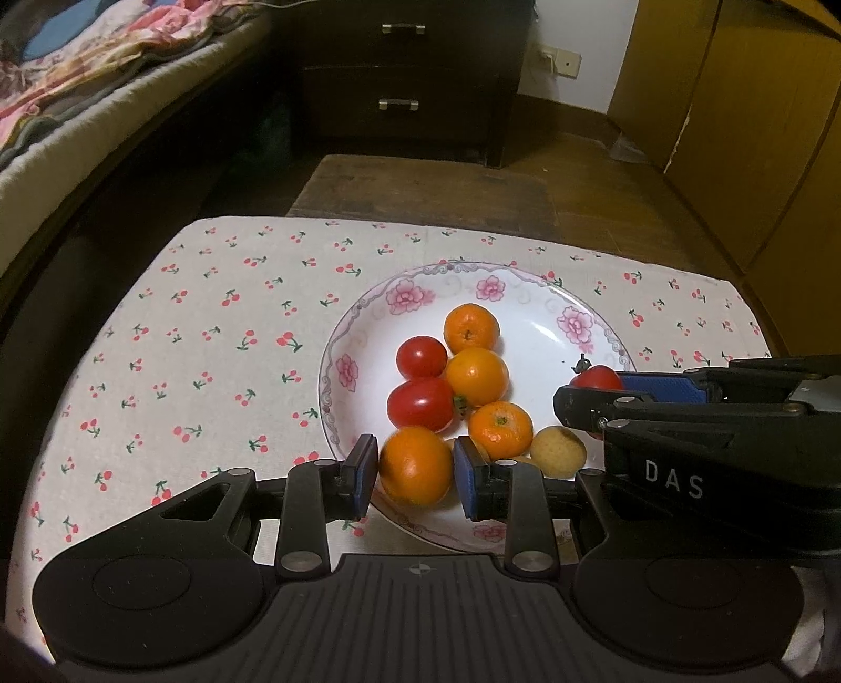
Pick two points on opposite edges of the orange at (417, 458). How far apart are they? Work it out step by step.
True size ≈ 3.2 cm
Edges: (417, 426), (417, 506)
Apparent size = 506 - 426 = 80 px
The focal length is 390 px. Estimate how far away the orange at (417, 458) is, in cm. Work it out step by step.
Distance from the camera = focal length × true size / apparent size = 390 × 3.2 / 80 = 15.6 cm
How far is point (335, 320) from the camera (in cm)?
27.0
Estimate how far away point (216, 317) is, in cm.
26.2
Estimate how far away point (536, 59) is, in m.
0.985
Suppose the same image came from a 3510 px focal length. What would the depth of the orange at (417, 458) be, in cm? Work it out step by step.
Distance from the camera = focal length × true size / apparent size = 3510 × 3.2 / 80 = 140.4 cm
